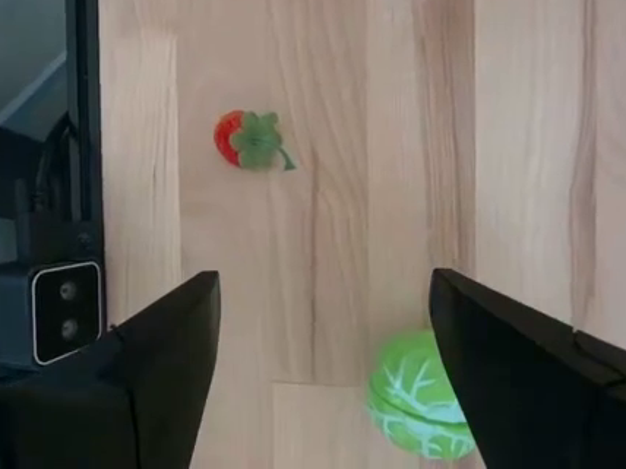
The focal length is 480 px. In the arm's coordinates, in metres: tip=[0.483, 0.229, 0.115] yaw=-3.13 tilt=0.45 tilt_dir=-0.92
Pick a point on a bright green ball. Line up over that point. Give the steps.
Bright green ball: at (414, 409)
Spot straight below the gripper: (369, 247)
Offset right in the image: about 0.020 m
Offset up in the image: about -0.057 m
Image right, in the arm's axes = (cos(yaw), sin(yaw)) = (cos(-3.13), sin(-3.13)) = (-1.000, -0.012)
Image up, in the arm's axes = (-sin(yaw), cos(yaw)) = (0.012, -1.000)
Move = offset right * image right + offset up * image up = 0.020 * (-1.000, -0.012) + (-0.057) * (0.012, -1.000) = (-0.021, 0.057) m
Target = tip + move = (0.483, 0.229) + (-0.021, 0.057) = (0.462, 0.286) m
Length of the move = sqrt((-0.021)^2 + 0.057^2) = 0.061 m
Lined up before the move (within 0.02 m)? 0.061 >= 0.02, so no
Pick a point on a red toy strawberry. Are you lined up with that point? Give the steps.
Red toy strawberry: at (249, 139)
Spot straight below the gripper: (369, 247)
Offset right in the image: about -0.051 m
Offset up in the image: about 0.049 m
Image right, in the arm's axes = (cos(yaw), sin(yaw)) = (cos(-3.13), sin(-3.13)) = (-1.000, -0.012)
Image up, in the arm's axes = (-sin(yaw), cos(yaw)) = (0.012, -1.000)
Move = offset right * image right + offset up * image up = -0.051 * (-1.000, -0.012) + 0.049 * (0.012, -1.000) = (0.052, -0.048) m
Target = tip + move = (0.483, 0.229) + (0.052, -0.048) = (0.535, 0.181) m
Length of the move = sqrt(0.052^2 + (-0.048)^2) = 0.071 m
Lined up (within 0.02 m)? 0.071 >= 0.02, so no
